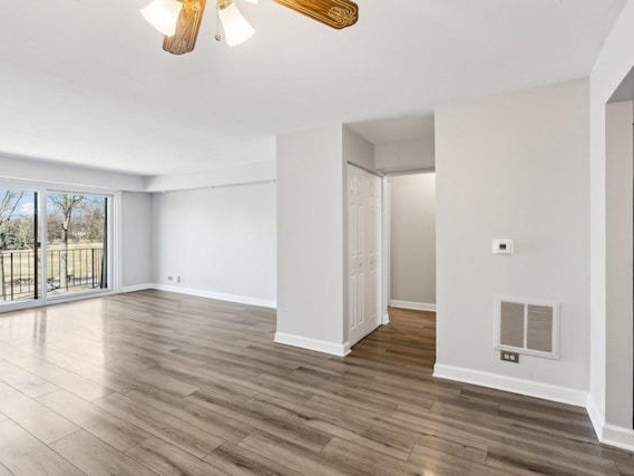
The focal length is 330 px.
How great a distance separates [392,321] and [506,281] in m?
2.32

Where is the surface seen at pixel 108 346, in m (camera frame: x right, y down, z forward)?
(-2.41, 1.25, 3.82)

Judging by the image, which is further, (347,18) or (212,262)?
(212,262)

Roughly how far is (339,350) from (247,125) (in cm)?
259

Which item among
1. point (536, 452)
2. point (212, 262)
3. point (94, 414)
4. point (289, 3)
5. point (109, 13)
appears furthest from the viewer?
point (212, 262)

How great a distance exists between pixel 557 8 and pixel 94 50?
8.64 feet

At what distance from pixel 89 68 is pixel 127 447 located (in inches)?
99.0

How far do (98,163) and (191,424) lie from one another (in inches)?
198

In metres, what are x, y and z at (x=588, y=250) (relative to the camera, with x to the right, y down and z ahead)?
(2.00, 0.09, 2.46)

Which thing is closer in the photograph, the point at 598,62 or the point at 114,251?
the point at 598,62

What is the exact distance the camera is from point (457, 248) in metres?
2.91

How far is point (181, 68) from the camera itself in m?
2.31

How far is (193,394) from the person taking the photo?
2710mm

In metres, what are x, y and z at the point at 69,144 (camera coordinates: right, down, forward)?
(-3.25, -1.23, 4.33)

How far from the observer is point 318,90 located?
2676 millimetres

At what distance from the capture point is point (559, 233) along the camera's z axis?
2547 mm

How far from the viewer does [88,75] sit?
2396 millimetres

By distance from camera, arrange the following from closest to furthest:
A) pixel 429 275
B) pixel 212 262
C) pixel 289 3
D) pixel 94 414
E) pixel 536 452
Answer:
pixel 289 3
pixel 536 452
pixel 94 414
pixel 429 275
pixel 212 262

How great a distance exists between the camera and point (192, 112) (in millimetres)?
3180

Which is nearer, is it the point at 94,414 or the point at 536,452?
the point at 536,452

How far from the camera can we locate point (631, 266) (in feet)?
6.56

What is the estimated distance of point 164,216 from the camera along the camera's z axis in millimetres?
7300

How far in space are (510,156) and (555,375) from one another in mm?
1740
